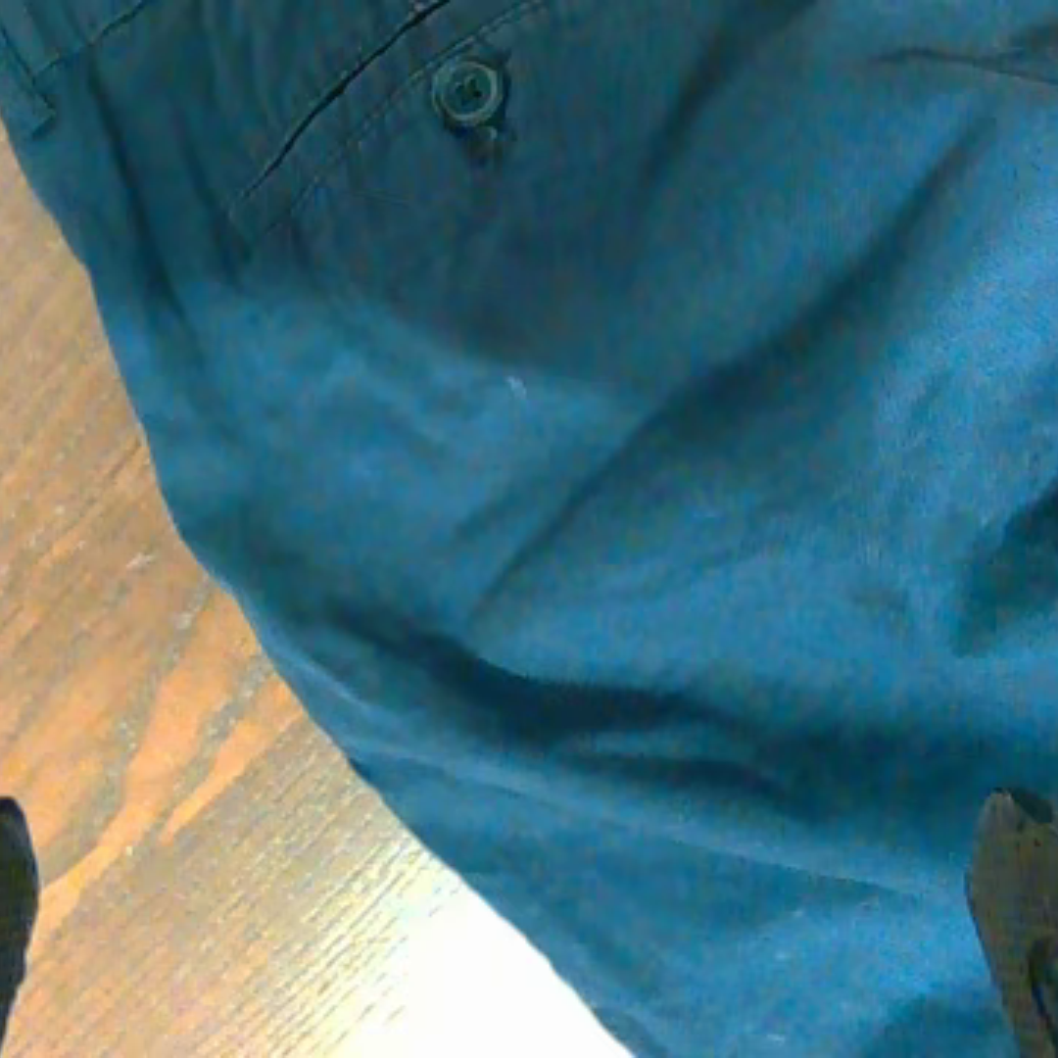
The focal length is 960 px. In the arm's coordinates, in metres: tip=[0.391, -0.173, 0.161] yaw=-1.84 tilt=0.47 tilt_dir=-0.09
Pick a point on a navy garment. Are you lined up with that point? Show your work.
Navy garment: at (786, 368)
Where the gripper would land: (544, 699)
Offset right in the image ≈ 0.047 m
Offset up in the image ≈ 0.067 m
Image right, in the arm's axes = (cos(yaw), sin(yaw)) = (cos(-1.84), sin(-1.84)) = (-0.266, -0.964)
Image up, in the arm's axes = (-sin(yaw), cos(yaw)) = (0.964, -0.266)
Move = offset right · image right + offset up · image up = 0.047 · (-0.266, -0.964) + 0.067 · (0.964, -0.266) = (0.052, -0.063) m
New position = tip + move = (0.391, -0.173) + (0.052, -0.063) = (0.443, -0.236) m
Distance to move = √(0.052² + (-0.063)²) = 0.082 m
Lined up (within 0.02 m)? 0.082 ≥ 0.02, so no
